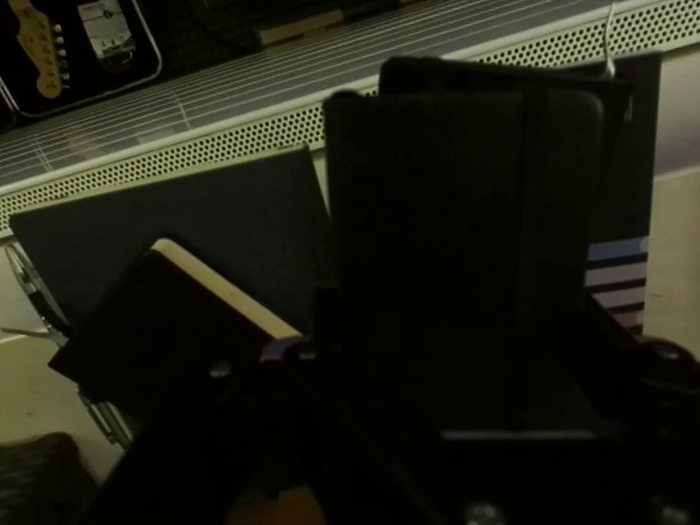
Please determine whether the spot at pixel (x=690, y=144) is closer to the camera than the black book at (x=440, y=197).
No.
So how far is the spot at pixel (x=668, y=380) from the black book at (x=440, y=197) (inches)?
2.5
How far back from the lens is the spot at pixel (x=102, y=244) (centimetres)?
24.3
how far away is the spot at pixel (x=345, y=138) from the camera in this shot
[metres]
0.128
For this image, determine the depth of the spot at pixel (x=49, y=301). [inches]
10.0
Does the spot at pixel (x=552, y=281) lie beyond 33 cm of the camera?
No.
